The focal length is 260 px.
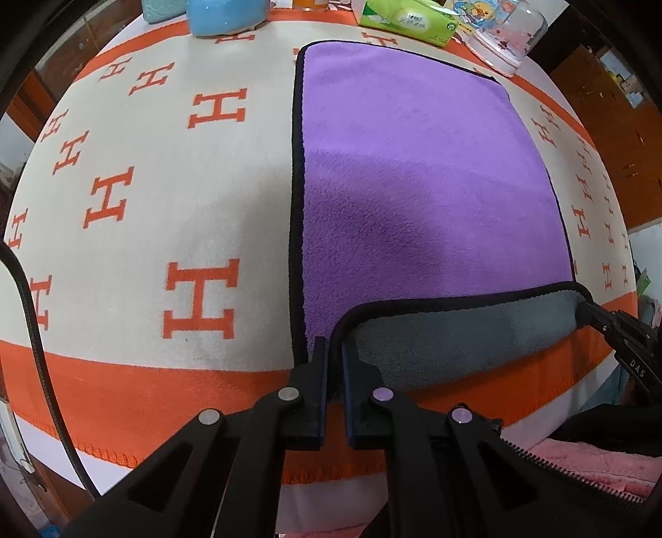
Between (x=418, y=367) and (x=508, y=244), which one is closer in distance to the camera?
(x=418, y=367)

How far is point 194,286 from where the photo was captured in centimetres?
13.0

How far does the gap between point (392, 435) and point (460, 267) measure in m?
0.125

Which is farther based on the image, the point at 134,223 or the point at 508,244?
the point at 508,244

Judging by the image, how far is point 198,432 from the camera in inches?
2.22

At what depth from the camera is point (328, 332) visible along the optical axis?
132mm

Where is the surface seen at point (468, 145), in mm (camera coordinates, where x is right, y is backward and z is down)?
(122, -177, -118)

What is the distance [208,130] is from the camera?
147mm

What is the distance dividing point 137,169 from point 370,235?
0.570 feet

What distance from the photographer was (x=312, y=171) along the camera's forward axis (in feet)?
0.484

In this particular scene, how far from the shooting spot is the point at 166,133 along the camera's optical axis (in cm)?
14.1

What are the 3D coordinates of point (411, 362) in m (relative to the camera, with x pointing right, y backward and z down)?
(0.046, -0.132, 0.046)

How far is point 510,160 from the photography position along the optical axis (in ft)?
0.613

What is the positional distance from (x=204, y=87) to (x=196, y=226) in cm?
13.7

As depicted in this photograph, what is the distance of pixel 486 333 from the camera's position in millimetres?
142

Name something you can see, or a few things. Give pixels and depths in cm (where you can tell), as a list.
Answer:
- purple towel (414, 166): 16.1 cm
- black cable (37, 331)

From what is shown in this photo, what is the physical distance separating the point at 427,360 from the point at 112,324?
7.71 inches

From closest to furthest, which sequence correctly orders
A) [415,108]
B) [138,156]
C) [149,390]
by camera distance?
[149,390]
[138,156]
[415,108]
